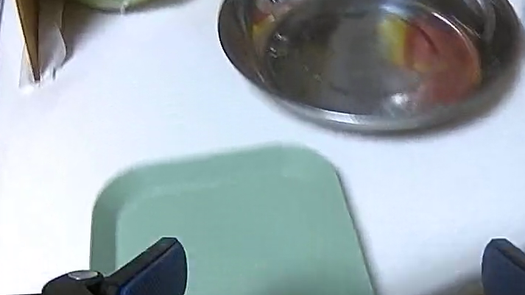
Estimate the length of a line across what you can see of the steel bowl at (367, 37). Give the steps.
Real size ≈ 20.4 cm
Edge pixels: (220, 10), (516, 62)
Size in pixels = sqrt((516 - 220)^2 + (62 - 10)^2) = 301 px
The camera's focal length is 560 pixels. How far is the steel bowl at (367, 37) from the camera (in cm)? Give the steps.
Distance = focal length * real size / size in pixels = 560 * 20.4 / 301 = 38.0 cm
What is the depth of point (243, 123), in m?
0.354
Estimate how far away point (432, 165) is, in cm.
33.1
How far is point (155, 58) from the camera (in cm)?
39.8
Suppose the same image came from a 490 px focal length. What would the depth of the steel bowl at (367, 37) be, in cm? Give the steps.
Distance = focal length * real size / size in pixels = 490 * 20.4 / 301 = 33.2 cm
